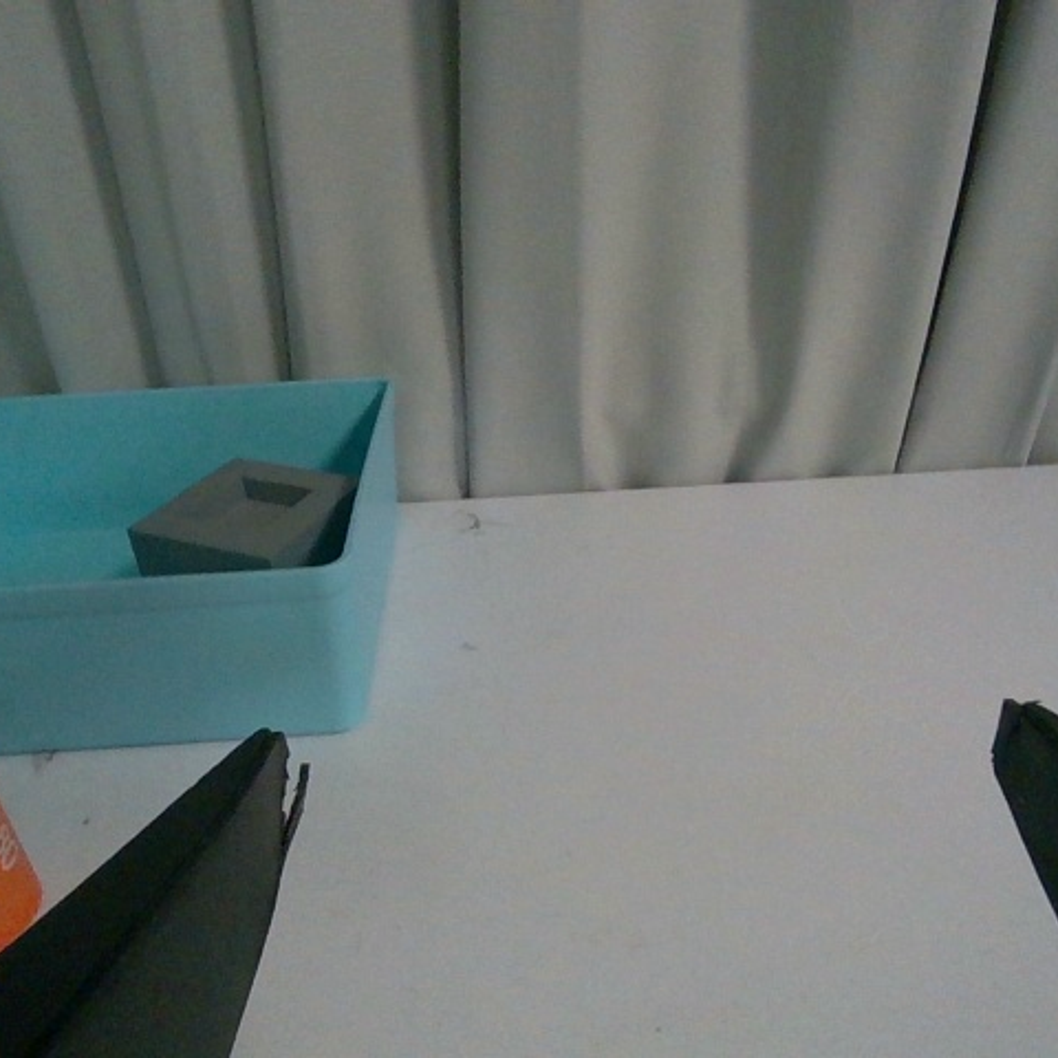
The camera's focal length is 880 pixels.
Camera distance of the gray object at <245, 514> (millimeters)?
469

